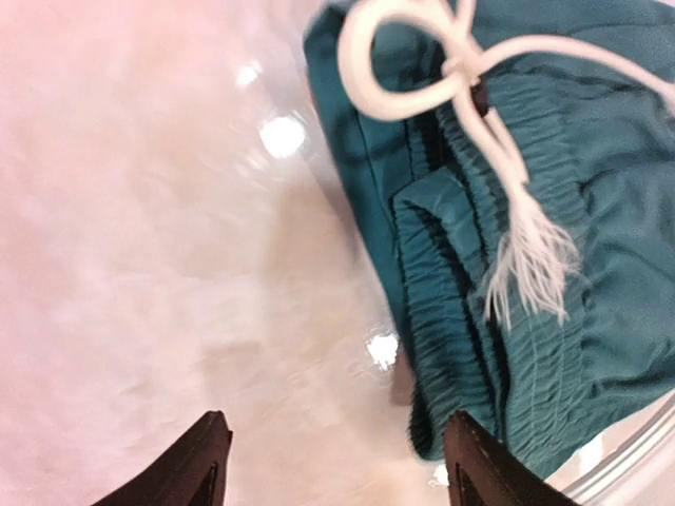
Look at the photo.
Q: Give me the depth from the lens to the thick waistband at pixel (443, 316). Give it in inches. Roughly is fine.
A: 5 inches
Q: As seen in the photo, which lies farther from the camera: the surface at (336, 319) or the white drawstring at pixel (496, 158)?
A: the surface at (336, 319)
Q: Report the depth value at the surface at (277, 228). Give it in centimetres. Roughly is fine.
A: 15 centimetres
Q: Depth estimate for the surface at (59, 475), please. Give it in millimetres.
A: 170 millimetres
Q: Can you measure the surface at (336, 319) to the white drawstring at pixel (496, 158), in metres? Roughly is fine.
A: 0.10 metres
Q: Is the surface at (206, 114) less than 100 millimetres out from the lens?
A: no
